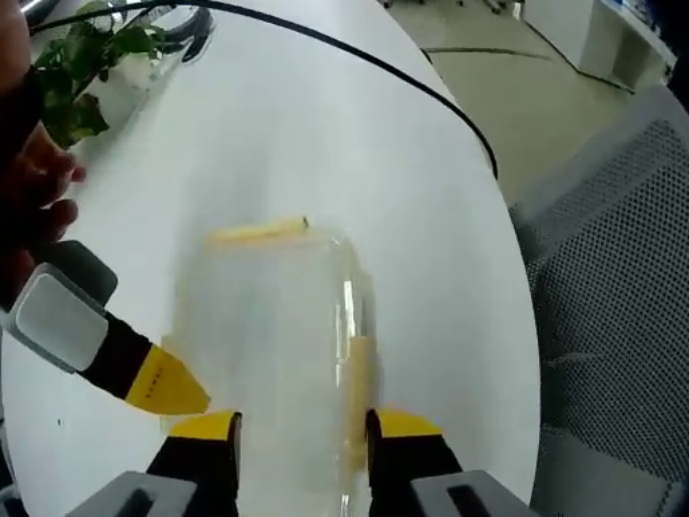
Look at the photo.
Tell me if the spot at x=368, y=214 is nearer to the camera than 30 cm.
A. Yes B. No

A

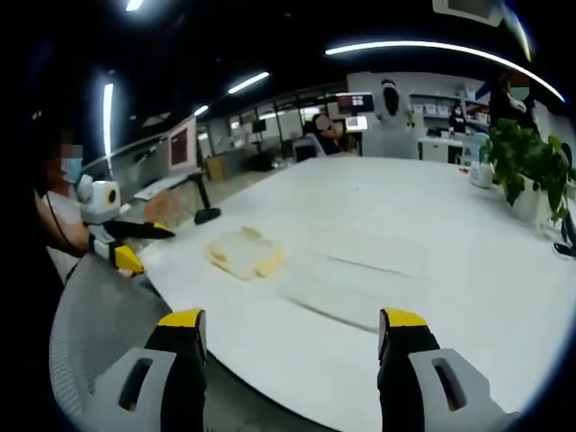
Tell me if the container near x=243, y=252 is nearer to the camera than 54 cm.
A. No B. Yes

B

